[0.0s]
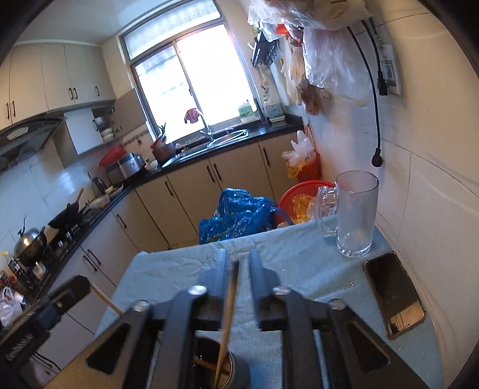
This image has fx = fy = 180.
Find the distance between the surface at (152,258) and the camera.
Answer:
approximately 0.507 meters
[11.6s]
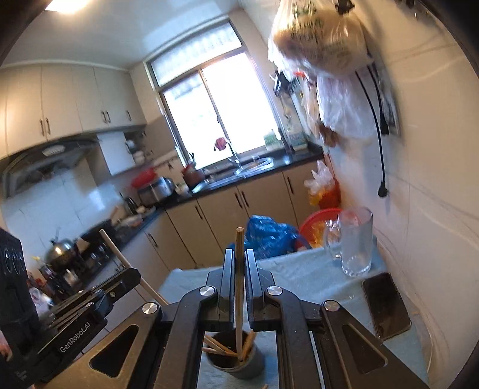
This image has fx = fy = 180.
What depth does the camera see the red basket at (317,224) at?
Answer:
approximately 0.851 meters
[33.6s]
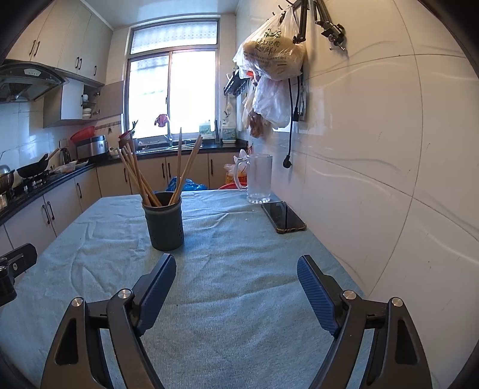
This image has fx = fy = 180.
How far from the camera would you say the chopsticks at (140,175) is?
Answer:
approximately 0.322 meters
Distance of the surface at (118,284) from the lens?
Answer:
approximately 0.249 meters
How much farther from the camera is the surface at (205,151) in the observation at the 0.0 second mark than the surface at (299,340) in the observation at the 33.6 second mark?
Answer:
1.124 meters
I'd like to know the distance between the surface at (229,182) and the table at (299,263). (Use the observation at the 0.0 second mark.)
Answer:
approximately 1.068 meters
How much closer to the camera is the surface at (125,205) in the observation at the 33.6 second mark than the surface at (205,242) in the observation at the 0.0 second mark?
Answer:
0.197 meters
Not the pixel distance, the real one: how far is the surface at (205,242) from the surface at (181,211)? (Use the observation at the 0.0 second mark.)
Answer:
approximately 0.845 meters
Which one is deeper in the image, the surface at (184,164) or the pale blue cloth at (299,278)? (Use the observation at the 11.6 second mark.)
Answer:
the surface at (184,164)
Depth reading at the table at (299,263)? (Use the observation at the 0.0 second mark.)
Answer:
approximately 0.342 meters
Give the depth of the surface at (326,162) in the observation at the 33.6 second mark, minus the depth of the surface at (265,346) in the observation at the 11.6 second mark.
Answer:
0.237 meters
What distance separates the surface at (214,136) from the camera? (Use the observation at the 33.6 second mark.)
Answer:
approximately 1.946 meters
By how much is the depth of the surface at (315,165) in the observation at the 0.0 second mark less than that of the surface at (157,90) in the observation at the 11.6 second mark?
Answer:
0.739 meters
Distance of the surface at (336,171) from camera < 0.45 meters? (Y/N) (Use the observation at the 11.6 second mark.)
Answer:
N
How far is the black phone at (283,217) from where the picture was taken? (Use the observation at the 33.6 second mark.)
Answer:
approximately 0.476 meters
